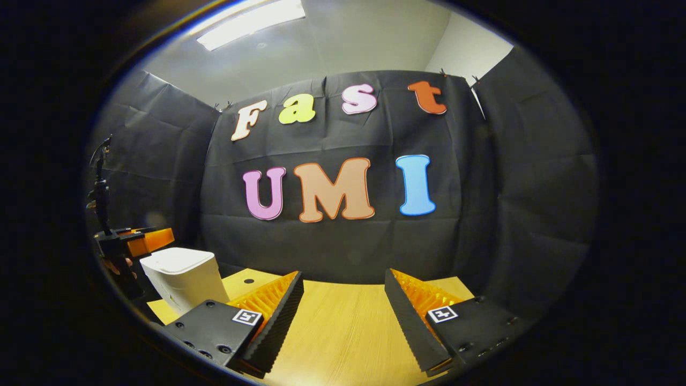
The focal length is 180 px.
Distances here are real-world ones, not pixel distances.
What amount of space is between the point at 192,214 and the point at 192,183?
0.259 metres

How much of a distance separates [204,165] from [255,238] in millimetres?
810

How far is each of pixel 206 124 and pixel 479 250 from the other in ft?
6.758

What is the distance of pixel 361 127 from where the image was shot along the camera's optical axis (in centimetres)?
77.7

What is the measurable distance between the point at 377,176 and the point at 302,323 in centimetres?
70.7

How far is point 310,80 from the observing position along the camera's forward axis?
2.904ft

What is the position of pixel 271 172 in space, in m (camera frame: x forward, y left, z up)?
(0.875, 0.356, 0.228)

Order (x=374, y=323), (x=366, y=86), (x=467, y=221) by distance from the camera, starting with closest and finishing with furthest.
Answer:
(x=374, y=323) → (x=467, y=221) → (x=366, y=86)

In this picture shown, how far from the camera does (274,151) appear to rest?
881 mm

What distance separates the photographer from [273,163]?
87.7 centimetres

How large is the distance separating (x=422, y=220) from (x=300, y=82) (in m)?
1.239

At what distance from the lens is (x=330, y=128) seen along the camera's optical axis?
32.08 inches

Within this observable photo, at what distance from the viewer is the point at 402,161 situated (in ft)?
2.403

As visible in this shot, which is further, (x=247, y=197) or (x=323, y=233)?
(x=247, y=197)

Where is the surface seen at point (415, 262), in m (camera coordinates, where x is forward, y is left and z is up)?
(0.713, -0.348, -0.268)

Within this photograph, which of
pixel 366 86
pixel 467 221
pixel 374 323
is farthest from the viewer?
pixel 366 86

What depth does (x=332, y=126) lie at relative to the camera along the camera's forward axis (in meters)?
0.813

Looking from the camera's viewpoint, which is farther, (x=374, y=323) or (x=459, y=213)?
(x=459, y=213)

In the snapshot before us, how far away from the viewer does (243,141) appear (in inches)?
37.33

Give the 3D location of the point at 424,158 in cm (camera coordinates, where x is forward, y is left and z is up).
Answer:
(71.0, -39.4, 26.7)

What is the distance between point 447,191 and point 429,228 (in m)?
0.211

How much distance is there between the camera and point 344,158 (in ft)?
2.585

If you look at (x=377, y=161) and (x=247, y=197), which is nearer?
(x=377, y=161)
